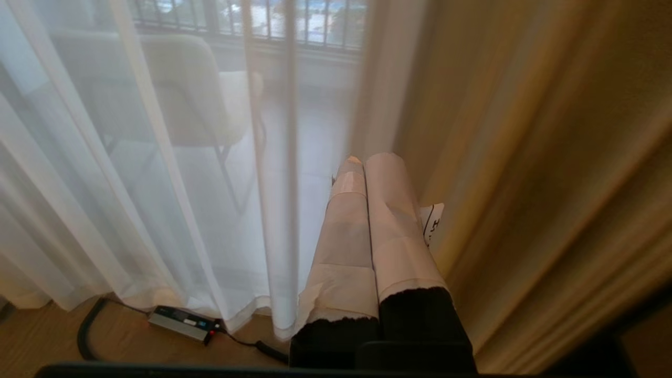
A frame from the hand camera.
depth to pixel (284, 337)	106 centimetres
